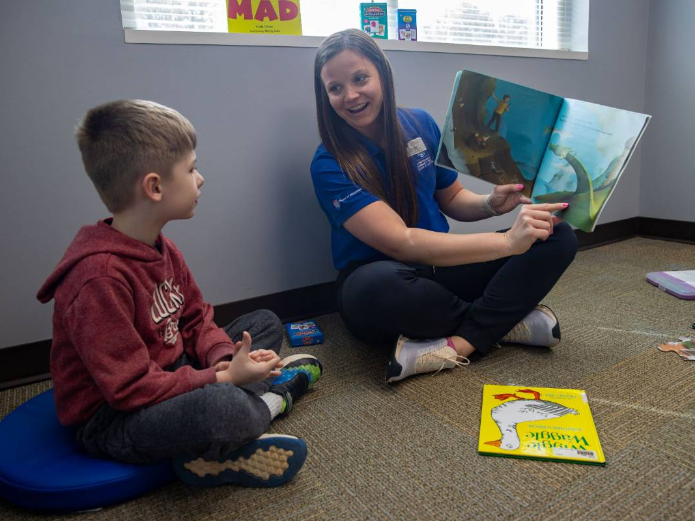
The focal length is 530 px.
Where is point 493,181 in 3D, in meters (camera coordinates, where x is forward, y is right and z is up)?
(1.18, 0.32, 0.18)

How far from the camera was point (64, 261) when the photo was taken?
2.66 ft

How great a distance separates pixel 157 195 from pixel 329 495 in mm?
538

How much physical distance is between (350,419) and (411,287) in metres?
0.31

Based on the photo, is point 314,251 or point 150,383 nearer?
point 150,383

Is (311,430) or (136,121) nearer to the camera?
(136,121)

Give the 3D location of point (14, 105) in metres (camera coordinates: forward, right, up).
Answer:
(1.18, -0.74, 0.34)

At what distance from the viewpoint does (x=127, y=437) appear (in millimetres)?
803

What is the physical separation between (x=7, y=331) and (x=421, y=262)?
98 centimetres

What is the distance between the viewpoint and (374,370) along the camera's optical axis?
48.5 inches

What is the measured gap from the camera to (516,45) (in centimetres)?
216

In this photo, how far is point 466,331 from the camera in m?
1.22

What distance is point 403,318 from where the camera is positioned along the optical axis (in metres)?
1.16

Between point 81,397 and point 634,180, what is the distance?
2.47 m

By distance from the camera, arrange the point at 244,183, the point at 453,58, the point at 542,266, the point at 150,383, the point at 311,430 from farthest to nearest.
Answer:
the point at 453,58, the point at 244,183, the point at 542,266, the point at 311,430, the point at 150,383

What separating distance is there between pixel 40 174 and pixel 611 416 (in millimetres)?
1308

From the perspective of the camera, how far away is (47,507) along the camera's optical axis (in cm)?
79

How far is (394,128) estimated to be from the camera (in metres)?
1.28

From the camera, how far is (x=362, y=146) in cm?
129

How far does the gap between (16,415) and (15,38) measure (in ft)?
2.63

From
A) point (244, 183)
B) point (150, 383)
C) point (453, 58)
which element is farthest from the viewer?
point (453, 58)

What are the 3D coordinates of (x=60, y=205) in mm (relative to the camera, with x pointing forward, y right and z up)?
(1258, -681, 131)

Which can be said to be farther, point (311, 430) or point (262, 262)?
point (262, 262)
